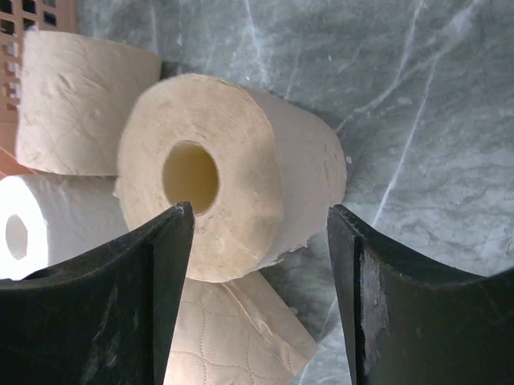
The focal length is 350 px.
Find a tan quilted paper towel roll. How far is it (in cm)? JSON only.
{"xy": [256, 162], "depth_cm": 16.6}
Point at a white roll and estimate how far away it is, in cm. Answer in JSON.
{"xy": [44, 219], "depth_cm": 27.4}
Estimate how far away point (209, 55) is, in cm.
30.9
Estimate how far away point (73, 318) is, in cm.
5.7
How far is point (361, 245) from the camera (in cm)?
10.2
